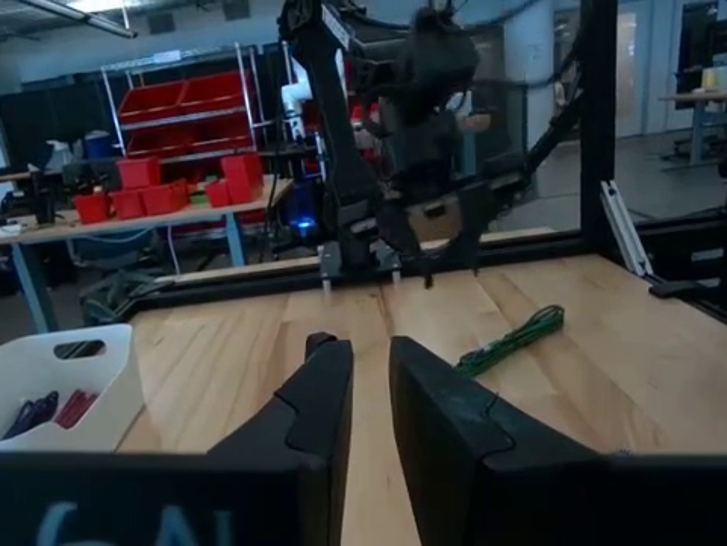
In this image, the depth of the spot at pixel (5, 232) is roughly 229cm.
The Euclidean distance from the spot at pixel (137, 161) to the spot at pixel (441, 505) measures 234cm.
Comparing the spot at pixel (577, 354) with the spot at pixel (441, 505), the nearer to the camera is the spot at pixel (441, 505).
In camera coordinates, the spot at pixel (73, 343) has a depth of 51cm.
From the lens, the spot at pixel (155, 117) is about 346cm away.
